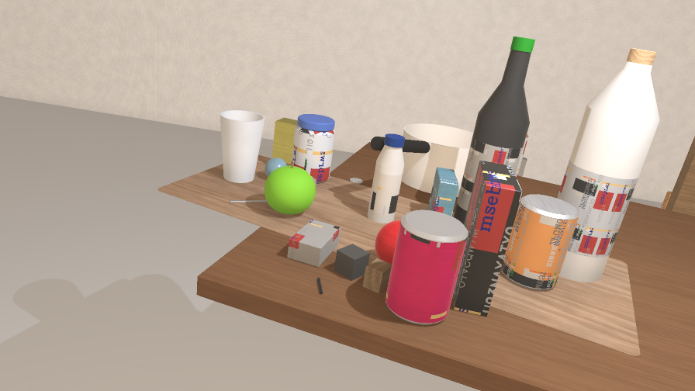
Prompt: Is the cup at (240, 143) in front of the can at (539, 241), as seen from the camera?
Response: no

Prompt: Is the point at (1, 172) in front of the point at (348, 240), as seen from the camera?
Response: no

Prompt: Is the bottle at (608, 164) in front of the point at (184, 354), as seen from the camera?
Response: yes

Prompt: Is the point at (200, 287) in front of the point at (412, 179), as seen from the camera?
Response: yes

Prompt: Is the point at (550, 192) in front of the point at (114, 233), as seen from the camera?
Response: yes

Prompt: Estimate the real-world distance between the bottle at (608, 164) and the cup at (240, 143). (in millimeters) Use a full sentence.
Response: The real-world distance between the bottle at (608, 164) and the cup at (240, 143) is approximately 544 mm.

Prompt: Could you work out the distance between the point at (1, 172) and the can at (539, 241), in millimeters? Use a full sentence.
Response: The distance from the point at (1, 172) to the can at (539, 241) is 2540 mm.

